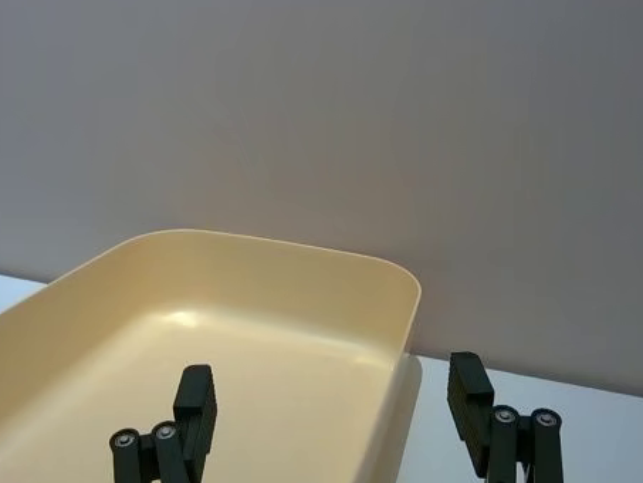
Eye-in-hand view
Operator: Length of the straight line joining the surface at (550, 152) and the surface at (233, 198)?
Robot: 24.2 cm
Operator: which one closer to camera, the surface at (433, 421) or the surface at (233, 198)?
Robot: The surface at (433, 421)
Operator: depth of the surface at (322, 382)
Robot: 42.1 cm
Operator: Which lies at a shorter distance from the camera: the surface at (550, 152) or the surface at (141, 463)?
Robot: The surface at (141, 463)
Operator: Is the surface at (70, 370) nearer than 65 cm to the camera or not? (yes/no)
Robot: Yes
